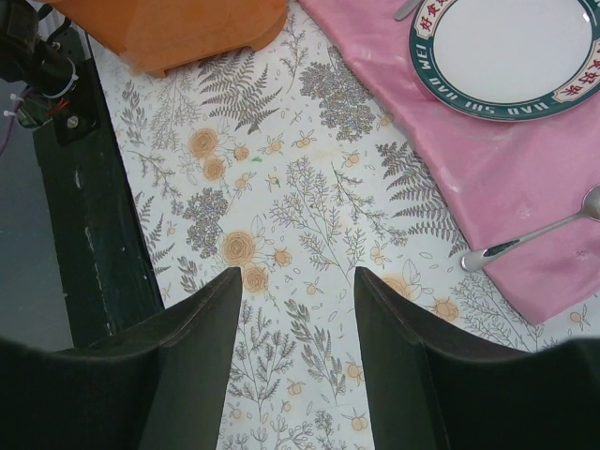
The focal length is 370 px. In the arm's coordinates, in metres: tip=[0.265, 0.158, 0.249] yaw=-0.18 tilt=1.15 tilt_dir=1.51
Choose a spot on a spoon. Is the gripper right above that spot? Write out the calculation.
Spoon: pixel (475, 260)
Spot straight below the gripper: (356, 307)
Gap right in the picture ~ 0.114 m
Gap up in the picture ~ 0.042 m
Picture right, in the arm's axes = (cos(yaw), sin(yaw)) = (cos(-0.18), sin(-0.18)) = (0.984, -0.179)
Picture up, in the arm's axes = (-sin(yaw), cos(yaw)) = (0.179, 0.984)
Move = gap right * picture right + gap up * picture up = 0.114 * (0.984, -0.179) + 0.042 * (0.179, 0.984) = (0.120, 0.021) m
Goal = tip + move = (0.265, 0.158) + (0.120, 0.021) = (0.385, 0.179) m
Length of the move = sqrt(0.120**2 + 0.021**2) = 0.122 m
Lined up (within 0.02 m)? 0.122 >= 0.02, so no
